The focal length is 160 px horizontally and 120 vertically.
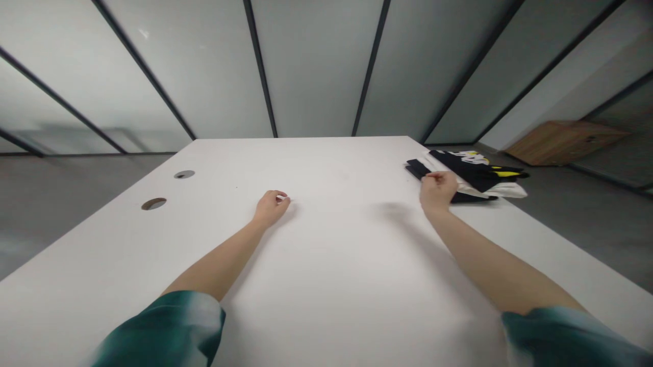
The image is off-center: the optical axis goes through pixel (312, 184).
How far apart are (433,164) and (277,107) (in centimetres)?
178.9

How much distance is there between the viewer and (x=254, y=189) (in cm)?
53.6

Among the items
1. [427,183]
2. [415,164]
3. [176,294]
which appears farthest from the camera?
[415,164]

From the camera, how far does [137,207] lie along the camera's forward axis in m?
0.473

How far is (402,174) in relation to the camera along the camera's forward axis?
0.596 m

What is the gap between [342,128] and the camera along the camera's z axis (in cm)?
197.2

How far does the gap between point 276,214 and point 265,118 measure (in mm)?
1879

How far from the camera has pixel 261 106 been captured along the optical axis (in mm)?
1736

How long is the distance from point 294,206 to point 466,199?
1.719 feet

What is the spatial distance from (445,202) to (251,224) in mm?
426

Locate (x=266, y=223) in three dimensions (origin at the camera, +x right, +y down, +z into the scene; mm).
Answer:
(-107, 118, 366)

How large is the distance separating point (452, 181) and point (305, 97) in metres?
1.822

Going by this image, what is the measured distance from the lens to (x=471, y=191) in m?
0.430

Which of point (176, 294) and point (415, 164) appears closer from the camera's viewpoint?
point (176, 294)

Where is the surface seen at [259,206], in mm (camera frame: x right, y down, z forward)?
(-133, 73, 401)

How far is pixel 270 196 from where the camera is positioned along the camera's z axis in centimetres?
41.7

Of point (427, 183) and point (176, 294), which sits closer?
point (176, 294)

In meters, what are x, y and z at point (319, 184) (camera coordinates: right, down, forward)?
(0.022, 0.000, 0.526)

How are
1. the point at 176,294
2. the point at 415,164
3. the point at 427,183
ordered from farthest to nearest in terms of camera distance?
the point at 415,164 → the point at 427,183 → the point at 176,294

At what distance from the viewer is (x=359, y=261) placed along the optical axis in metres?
0.341

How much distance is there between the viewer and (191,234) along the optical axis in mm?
420

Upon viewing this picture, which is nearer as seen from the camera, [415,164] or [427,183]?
[427,183]

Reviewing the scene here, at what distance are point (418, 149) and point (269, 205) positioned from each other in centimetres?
81.2
